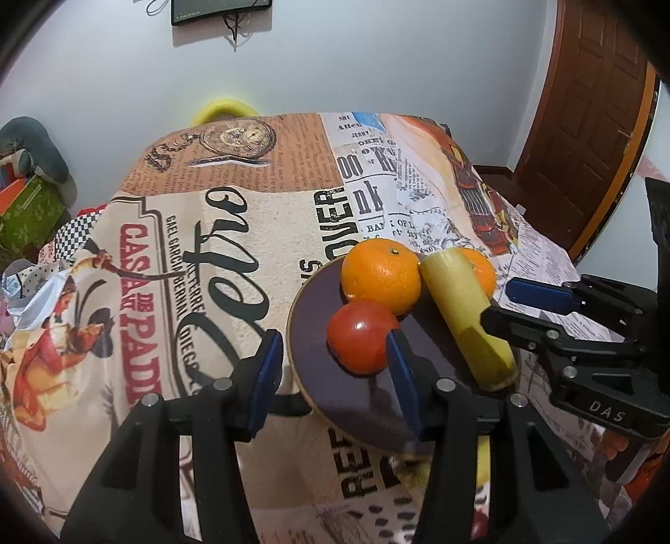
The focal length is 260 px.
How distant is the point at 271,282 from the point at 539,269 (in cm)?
32.3

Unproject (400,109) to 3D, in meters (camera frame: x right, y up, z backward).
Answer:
(0.348, 0.858, -1.152)

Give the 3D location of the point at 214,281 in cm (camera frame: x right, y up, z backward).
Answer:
(-10.9, -1.1, -21.3)

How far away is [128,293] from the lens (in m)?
0.19

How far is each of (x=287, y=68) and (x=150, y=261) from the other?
3.457 feet

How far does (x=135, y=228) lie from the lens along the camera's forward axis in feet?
0.78

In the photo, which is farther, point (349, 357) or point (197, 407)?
point (349, 357)

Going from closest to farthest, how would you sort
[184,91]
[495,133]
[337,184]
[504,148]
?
[337,184], [184,91], [495,133], [504,148]

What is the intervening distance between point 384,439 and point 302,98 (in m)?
1.24

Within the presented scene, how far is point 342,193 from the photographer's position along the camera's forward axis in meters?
0.32

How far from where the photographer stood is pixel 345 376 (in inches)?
6.52

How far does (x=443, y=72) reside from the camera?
101.0cm

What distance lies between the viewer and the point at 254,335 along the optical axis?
0.624 ft

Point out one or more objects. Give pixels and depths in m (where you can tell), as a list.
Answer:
- dark round plate (310, 335): 0.179 m
- tablecloth (210, 260): 0.228 m
- wooden door (586, 105)
- red tomato (361, 337): 0.150 m

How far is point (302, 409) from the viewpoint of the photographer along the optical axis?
15.5cm

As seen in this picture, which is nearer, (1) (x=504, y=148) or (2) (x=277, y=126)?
(2) (x=277, y=126)

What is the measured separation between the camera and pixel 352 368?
0.15 meters

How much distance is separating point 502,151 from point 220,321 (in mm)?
2235
